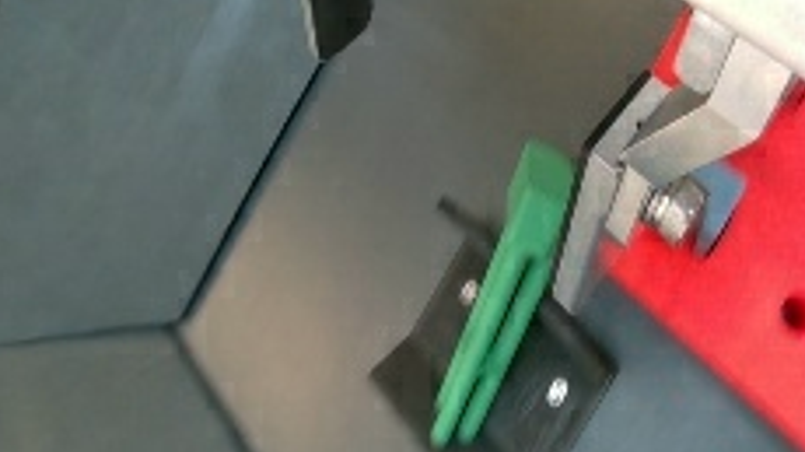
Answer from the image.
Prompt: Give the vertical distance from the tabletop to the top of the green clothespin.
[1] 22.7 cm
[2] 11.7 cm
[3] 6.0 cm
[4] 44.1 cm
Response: 2

